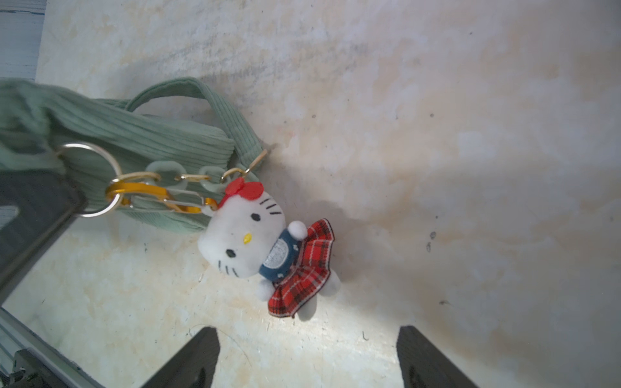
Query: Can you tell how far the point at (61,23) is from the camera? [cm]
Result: That's 37.3 cm.
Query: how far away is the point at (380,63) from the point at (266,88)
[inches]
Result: About 3.6 in, straight-line.
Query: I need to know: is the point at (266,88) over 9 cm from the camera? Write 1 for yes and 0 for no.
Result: 1
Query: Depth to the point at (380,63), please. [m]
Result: About 0.146 m.
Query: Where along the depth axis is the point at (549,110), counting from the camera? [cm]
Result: The camera is 10.9 cm from the point at (549,110).
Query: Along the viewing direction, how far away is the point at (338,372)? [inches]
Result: Around 5.6 in.
